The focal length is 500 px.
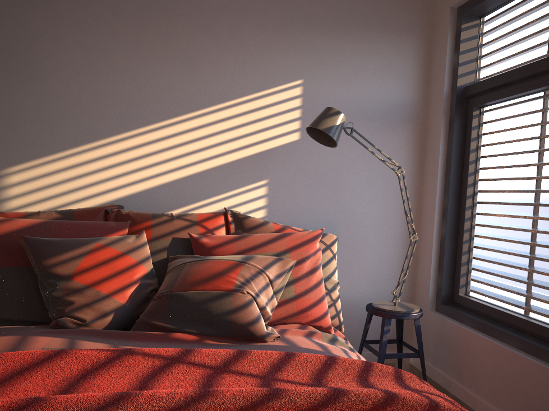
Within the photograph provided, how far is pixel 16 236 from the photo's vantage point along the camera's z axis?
2.35m

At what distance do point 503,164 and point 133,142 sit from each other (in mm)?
2163

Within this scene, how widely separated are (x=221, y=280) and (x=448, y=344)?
1.61m

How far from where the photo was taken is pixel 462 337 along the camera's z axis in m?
2.82

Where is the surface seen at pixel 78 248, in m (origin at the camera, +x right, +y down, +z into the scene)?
(-0.90, 0.20, 2.29)

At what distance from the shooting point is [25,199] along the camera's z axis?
291cm

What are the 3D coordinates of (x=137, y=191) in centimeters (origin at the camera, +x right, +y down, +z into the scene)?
(-83, -8, 303)

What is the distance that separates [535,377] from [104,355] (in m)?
1.91

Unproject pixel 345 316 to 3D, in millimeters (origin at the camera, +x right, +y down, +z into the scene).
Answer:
(478, 748, 3311)

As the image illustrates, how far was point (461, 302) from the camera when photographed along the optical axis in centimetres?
307

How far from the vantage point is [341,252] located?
3.29 m

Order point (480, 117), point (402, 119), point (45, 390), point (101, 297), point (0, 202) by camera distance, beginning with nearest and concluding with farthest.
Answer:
point (45, 390) → point (101, 297) → point (0, 202) → point (480, 117) → point (402, 119)

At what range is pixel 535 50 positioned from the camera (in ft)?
8.70

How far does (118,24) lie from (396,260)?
7.52ft

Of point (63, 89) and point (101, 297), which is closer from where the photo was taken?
point (101, 297)

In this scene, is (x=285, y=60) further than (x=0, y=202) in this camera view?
Yes

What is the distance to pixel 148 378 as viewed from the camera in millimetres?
1376

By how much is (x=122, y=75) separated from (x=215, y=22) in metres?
0.64

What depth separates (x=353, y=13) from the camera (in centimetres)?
326

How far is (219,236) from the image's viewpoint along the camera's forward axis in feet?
8.74

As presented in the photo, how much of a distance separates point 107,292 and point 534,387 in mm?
1989

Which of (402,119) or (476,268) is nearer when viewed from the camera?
(476,268)

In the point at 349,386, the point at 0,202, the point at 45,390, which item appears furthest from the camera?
the point at 0,202
